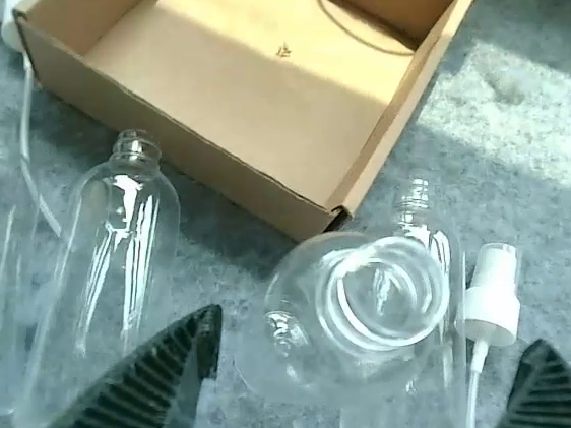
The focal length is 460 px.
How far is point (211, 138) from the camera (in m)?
0.22
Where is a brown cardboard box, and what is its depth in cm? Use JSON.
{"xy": [278, 94], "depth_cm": 23.4}
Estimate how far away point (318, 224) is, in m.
0.18
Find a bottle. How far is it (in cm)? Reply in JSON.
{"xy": [109, 306], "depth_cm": 18.1}
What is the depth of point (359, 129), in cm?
23.3
